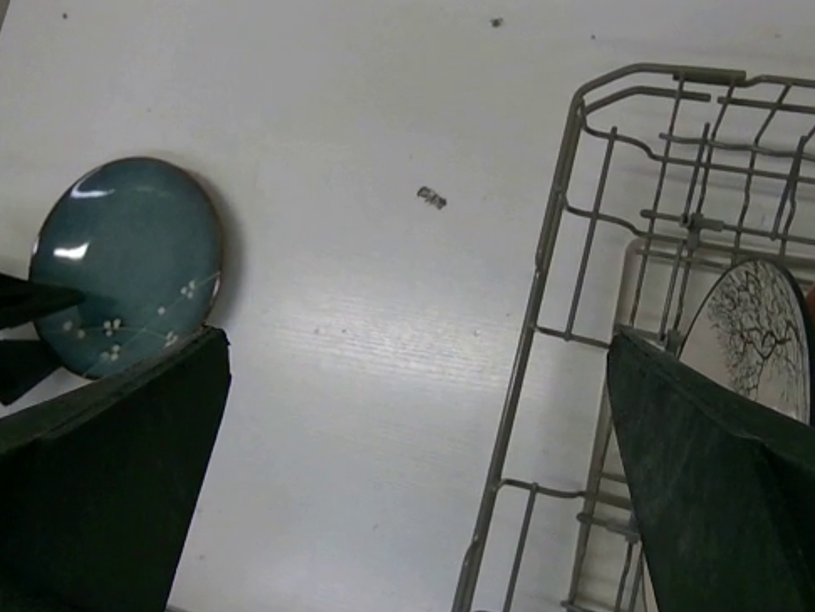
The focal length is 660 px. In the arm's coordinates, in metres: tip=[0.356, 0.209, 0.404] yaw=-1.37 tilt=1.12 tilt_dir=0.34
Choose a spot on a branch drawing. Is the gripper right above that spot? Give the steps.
Branch drawing: pixel (748, 336)
Where the gripper would land: (569, 397)
Error right in the picture ≈ 0.110 m
Error up in the picture ≈ 0.028 m
Picture right, in the arm's axes = (cos(yaw), sin(yaw)) = (cos(-1.37), sin(-1.37)) = (0.199, -0.980)
Picture up, in the arm's axes = (-sin(yaw), cos(yaw)) = (0.980, 0.199)
Move = error right × picture right + error up × picture up = 0.110 × (0.199, -0.980) + 0.028 × (0.980, 0.199) = (0.049, -0.102) m
Target = tip + move = (0.356, 0.209) + (0.049, -0.102) = (0.405, 0.107) m
Length of the move = √(0.049² + (-0.102)²) = 0.113 m
Lined up (within 0.02 m)? 0.113 ≥ 0.02, so no
